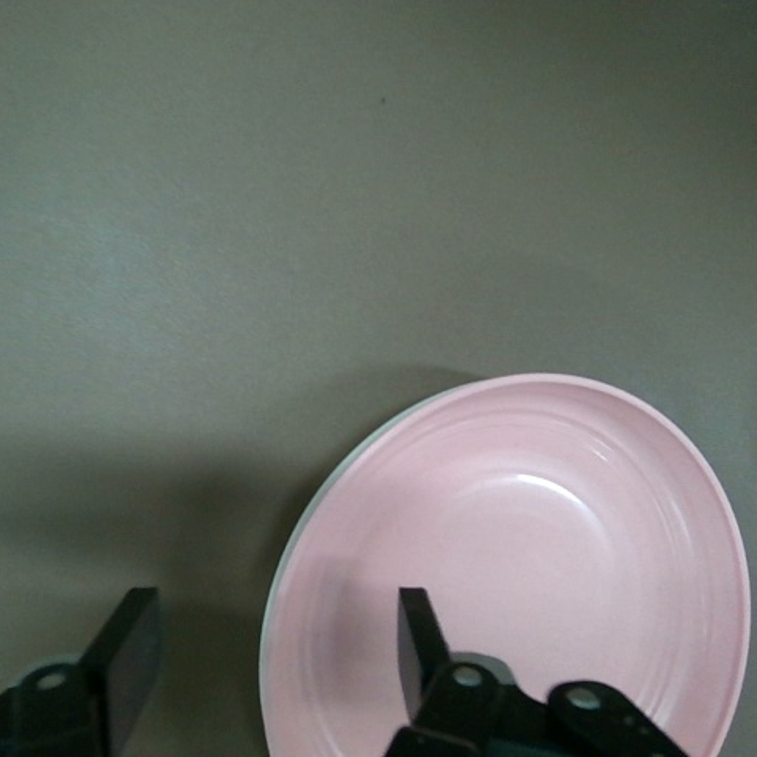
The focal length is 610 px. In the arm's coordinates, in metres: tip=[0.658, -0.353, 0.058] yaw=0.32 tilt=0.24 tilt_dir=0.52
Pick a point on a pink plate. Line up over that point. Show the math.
Pink plate: pixel (565, 527)
Spot straight below the gripper: (247, 547)
Offset right in the picture ≈ 0.126 m
Offset up in the picture ≈ -0.001 m
Picture right, in the arm's axes = (cos(yaw), sin(yaw)) = (cos(0.32), sin(0.32)) = (0.949, 0.315)
Picture up, in the arm's axes = (-sin(yaw), cos(yaw)) = (-0.315, 0.949)
Move = offset right × picture right + offset up × picture up = 0.126 × (0.949, 0.315) + (-0.001) × (-0.315, 0.949) = (0.120, 0.039) m
New position = tip + move = (0.658, -0.353) + (0.120, 0.039) = (0.778, -0.314) m
Length of the move = √(0.120² + 0.039²) = 0.126 m
Lined up before moving (within 0.02 m)? 0.126 ≥ 0.02, so no
